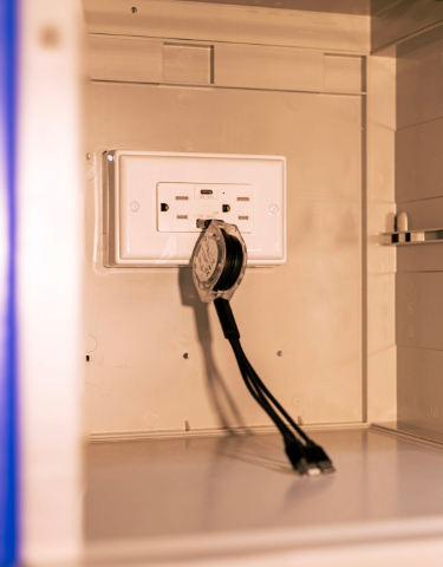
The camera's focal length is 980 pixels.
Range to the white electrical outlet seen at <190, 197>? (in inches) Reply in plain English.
Measured from the camera, the white electrical outlet seen at <190, 197> is 26.5 inches away.
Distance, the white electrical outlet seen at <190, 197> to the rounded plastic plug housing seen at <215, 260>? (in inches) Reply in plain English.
The vector from the white electrical outlet seen at <190, 197> to the rounded plastic plug housing seen at <215, 260> has a length of 2.3 inches.
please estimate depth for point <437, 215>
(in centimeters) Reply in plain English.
Point <437, 215> is at a depth of 68.3 centimeters.
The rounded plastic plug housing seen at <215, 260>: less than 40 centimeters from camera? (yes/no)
no
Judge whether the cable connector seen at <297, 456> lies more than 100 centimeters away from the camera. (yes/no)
no
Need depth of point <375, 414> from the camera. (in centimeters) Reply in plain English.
Point <375, 414> appears at a camera distance of 72.6 centimeters.
